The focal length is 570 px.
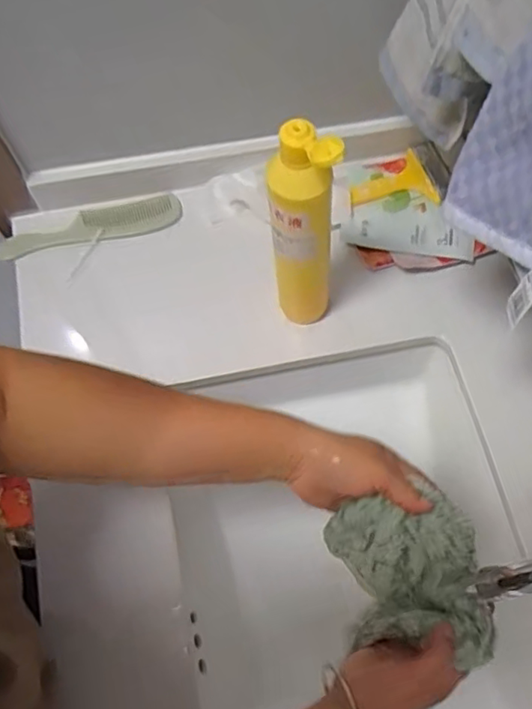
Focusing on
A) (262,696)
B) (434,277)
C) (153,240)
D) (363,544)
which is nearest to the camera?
(363,544)

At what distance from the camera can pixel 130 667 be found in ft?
1.750

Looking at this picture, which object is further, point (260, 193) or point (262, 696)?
point (260, 193)

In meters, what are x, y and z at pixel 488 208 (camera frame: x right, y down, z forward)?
(0.171, -0.108, 0.444)

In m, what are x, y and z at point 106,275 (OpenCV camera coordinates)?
(-0.181, -0.084, 0.728)

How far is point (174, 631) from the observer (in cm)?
55.3

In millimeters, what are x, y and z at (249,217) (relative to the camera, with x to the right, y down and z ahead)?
(-15, -157, 741)

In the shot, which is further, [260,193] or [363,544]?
[260,193]

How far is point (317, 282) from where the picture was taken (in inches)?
23.35

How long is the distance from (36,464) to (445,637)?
31.2cm

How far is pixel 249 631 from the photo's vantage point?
0.605 meters

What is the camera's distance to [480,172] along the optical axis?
1.473 feet

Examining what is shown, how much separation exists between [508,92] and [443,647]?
396 mm

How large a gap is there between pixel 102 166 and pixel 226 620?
53.9cm

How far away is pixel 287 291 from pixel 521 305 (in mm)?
263

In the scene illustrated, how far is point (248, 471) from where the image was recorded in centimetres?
42.3

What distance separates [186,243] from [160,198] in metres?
0.071

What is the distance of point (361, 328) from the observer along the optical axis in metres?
0.651

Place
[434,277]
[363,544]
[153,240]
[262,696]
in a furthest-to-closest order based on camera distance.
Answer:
[153,240] → [434,277] → [262,696] → [363,544]

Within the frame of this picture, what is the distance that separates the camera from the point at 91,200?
2.488 ft

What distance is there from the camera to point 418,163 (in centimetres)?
76.4

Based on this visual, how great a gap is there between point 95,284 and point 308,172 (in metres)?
0.337

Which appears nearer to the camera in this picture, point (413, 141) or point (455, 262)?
point (455, 262)
